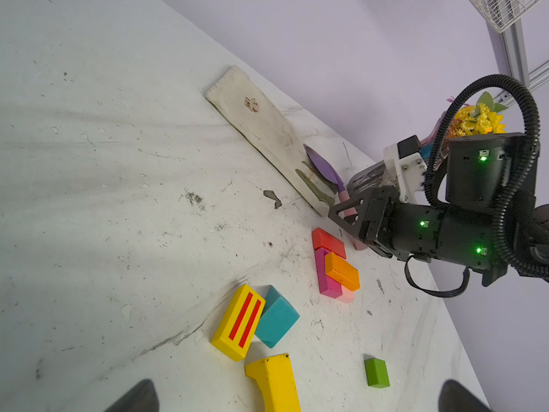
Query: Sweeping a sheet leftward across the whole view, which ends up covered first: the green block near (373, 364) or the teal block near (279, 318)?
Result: the green block
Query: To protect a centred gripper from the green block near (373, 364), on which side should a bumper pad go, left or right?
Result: right
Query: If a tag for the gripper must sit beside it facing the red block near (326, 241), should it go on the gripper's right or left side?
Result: right
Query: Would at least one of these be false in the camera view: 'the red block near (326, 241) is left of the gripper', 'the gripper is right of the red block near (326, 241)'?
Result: yes
